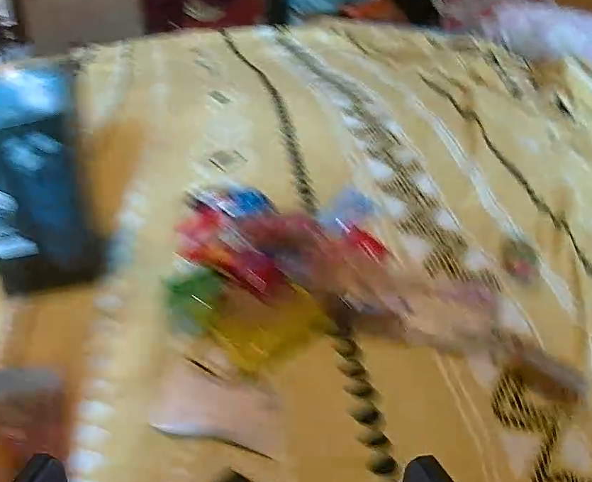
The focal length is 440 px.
- Does the camera see the surface at [261, 5] from a shorter distance than the surface at [193, 241]? Yes or no?
- No.
- Does the camera see the surface at [144, 276] from a shorter distance than the surface at [40, 199]? Yes or no?
- No.
- Does the camera see the surface at [70, 307] from a shorter distance than the surface at [279, 228]? Yes or no?
- Yes.
- How far from the camera would you say the loose snack packets seen at [261, 278] is? Roughly is fine.
- 321 millimeters.
- Camera-to-surface at [277, 272] range? Roughly is fine.
- 330 millimeters.
- How much distance lies between the surface at [193, 241] and the loose snack packets seen at [261, 278], point to point? Roughly is fine.
- 74 millimeters.
